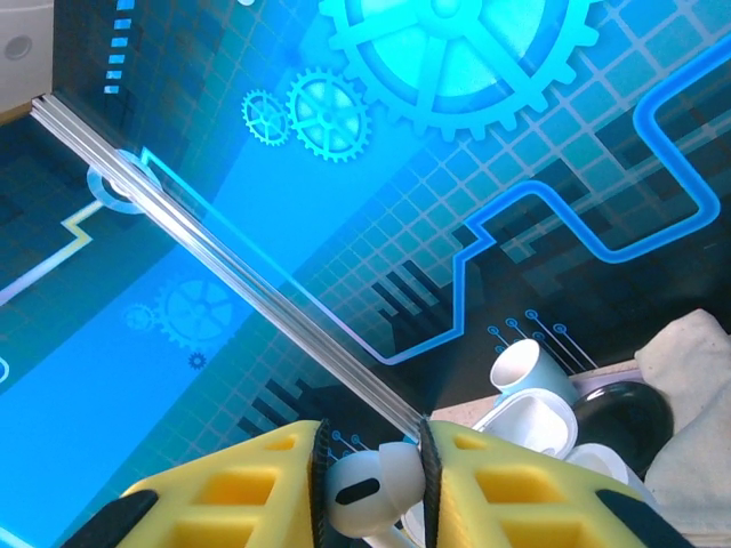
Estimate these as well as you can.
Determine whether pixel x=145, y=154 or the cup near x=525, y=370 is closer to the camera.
Pretty sure it's the cup near x=525, y=370.
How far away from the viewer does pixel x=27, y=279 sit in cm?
Somewhere near 69.7 cm.
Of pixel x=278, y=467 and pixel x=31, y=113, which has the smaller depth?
Closer: pixel x=278, y=467
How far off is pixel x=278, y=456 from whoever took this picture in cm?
Depth: 7.4 cm.
